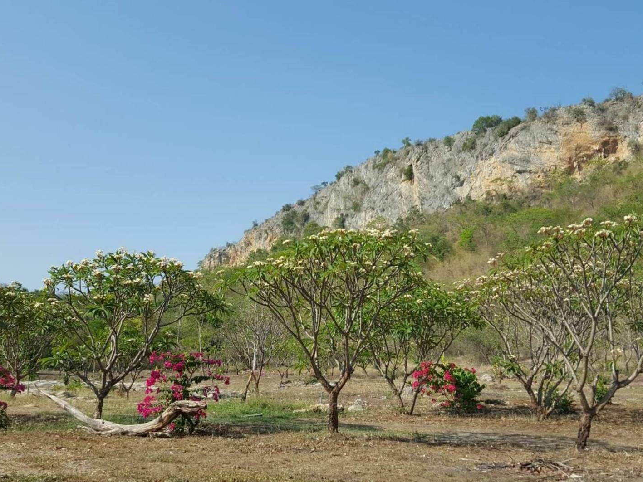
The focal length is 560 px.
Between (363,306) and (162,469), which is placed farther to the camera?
(363,306)

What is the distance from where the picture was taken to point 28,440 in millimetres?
10541

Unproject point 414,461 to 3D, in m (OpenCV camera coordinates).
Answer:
(1.52, 3.60, 9.08)

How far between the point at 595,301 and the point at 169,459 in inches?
368

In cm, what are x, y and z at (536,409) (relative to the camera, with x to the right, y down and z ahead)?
(616, 483, 1592)

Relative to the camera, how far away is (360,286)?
12.2 meters

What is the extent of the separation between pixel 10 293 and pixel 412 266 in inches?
384

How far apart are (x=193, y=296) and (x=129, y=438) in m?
3.39

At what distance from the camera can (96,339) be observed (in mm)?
14360

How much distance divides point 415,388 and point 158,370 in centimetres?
799

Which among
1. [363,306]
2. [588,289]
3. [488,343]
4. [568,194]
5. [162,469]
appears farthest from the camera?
[568,194]

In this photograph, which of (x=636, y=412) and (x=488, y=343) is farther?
(x=488, y=343)

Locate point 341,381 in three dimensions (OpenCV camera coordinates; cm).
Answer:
(40, 283, 1118)

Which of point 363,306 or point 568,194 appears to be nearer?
point 363,306

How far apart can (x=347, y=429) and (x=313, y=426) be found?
1.01m

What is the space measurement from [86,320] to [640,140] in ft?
276

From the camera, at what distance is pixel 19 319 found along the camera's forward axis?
47.5 ft

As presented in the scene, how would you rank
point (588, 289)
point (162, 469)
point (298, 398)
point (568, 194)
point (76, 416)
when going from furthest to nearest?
point (568, 194) → point (298, 398) → point (76, 416) → point (588, 289) → point (162, 469)

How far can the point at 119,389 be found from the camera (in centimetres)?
2806

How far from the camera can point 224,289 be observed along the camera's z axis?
36.2ft

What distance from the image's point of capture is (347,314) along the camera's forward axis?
1109 centimetres

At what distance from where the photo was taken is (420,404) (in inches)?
800

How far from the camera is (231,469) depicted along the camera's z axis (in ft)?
26.4
